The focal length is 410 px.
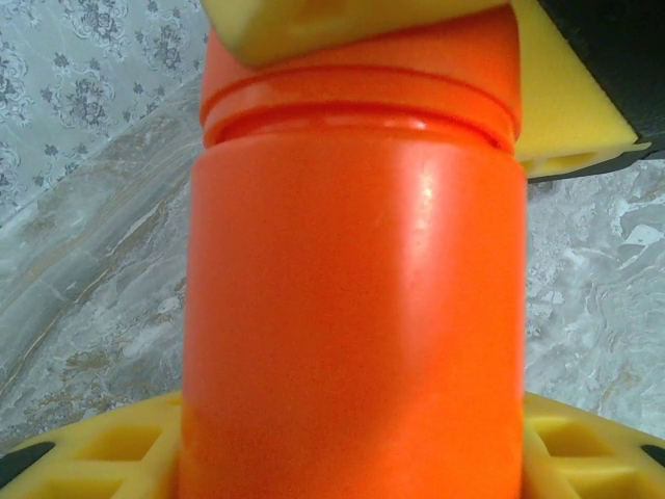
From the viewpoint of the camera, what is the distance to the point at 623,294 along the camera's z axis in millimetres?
319

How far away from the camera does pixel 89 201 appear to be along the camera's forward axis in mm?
388

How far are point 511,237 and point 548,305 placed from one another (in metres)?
0.297

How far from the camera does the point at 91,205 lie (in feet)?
1.265

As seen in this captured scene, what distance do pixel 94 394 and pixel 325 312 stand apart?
0.309 metres

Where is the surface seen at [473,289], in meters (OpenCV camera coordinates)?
(0.017, 0.005, 0.052)

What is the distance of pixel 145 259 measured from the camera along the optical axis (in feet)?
1.147

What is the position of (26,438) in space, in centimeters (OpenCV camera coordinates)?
(-21.0, 12.7, 27.2)

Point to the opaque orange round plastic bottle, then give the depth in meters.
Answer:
(354,312), 0.048 meters

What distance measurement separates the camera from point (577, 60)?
8.5cm

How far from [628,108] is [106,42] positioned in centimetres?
47.5

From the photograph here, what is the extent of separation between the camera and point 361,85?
5.0 centimetres

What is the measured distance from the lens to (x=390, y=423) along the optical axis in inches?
1.89

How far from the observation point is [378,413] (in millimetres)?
48

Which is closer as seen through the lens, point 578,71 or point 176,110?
point 578,71

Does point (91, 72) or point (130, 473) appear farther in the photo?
point (91, 72)

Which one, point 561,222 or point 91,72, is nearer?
point 561,222

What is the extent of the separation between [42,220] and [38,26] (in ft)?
0.561
